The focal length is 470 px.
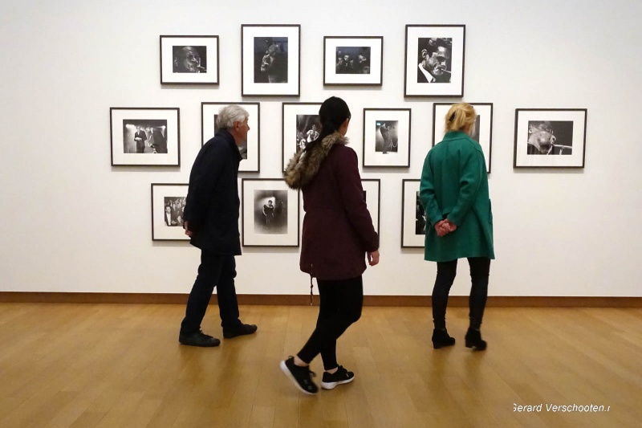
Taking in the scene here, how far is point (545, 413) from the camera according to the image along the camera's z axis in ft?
8.12

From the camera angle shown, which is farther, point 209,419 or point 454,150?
point 454,150

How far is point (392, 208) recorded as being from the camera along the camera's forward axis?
4.65 metres

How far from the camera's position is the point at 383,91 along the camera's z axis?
4578mm

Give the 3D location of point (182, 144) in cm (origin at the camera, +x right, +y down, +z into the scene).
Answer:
(-136, -68, 464)

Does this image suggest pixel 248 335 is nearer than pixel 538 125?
Yes

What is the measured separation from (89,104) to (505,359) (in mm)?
4301

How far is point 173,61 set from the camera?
14.9 feet

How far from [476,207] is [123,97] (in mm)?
3441

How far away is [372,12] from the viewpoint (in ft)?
14.8

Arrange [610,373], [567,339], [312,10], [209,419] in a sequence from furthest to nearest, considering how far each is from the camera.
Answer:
[312,10] > [567,339] > [610,373] > [209,419]

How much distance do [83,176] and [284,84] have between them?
7.11ft

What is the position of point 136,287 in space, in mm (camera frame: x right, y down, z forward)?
(-1844, 736, 4707)

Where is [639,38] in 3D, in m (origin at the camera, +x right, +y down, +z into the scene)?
(3.06, -1.68, 4.54)

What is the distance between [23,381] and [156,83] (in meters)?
2.88

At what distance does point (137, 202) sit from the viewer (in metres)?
4.66

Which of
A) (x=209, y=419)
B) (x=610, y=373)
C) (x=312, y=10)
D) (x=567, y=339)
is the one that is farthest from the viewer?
(x=312, y=10)

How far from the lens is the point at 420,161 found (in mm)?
4633

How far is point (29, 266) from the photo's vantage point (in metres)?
4.71

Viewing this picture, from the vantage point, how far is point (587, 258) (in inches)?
184

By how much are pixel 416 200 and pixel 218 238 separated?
6.92ft

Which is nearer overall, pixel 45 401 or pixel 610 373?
pixel 45 401

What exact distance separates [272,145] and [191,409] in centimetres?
275
